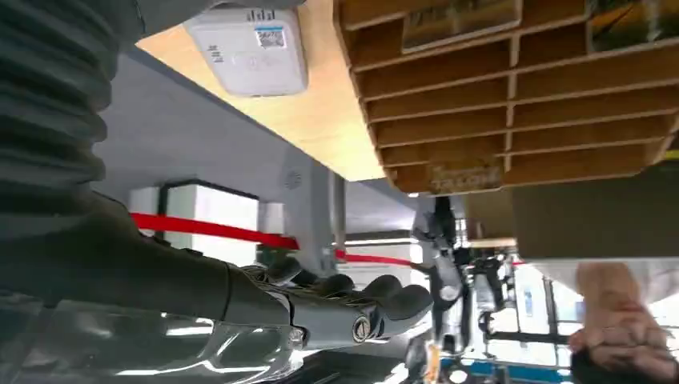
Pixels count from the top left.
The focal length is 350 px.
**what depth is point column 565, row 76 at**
Around 226 millimetres.

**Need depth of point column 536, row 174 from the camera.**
Somewhere near 284 millimetres.

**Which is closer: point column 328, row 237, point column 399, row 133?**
Point column 399, row 133 is in front.

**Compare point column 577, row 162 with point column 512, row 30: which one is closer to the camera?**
Point column 512, row 30 is nearer the lens.

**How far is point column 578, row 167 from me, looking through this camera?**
Estimated at 275 millimetres.

